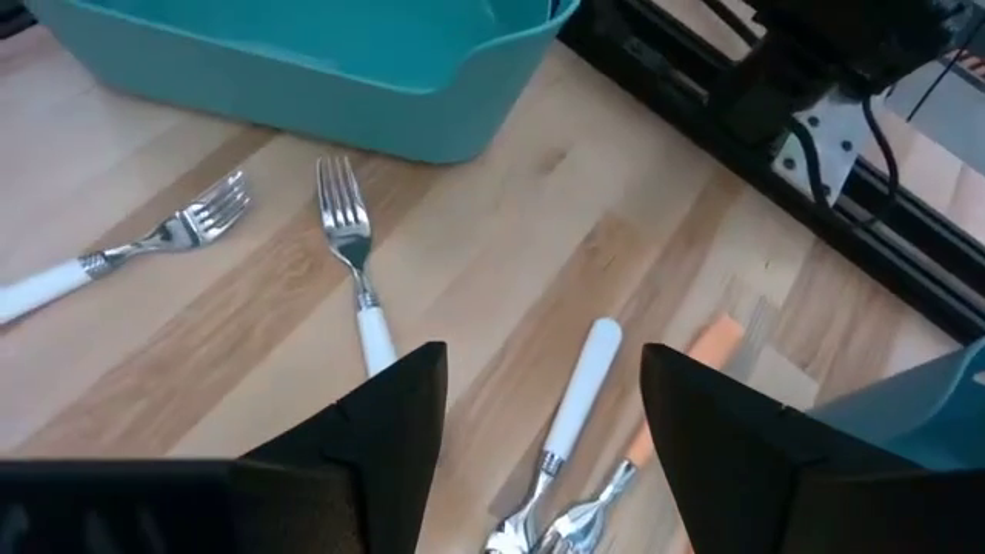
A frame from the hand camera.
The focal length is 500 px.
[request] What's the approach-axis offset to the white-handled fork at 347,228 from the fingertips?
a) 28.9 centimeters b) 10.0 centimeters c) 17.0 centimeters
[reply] c
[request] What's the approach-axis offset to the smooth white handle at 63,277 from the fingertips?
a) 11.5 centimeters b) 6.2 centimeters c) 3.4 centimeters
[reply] a
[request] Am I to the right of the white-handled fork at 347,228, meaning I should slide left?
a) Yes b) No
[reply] a
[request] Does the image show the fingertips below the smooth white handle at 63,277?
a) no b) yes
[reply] b
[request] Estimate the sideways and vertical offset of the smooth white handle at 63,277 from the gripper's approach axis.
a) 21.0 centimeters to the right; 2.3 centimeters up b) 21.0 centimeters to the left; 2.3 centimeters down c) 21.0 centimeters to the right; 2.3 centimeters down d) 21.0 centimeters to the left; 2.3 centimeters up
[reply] b
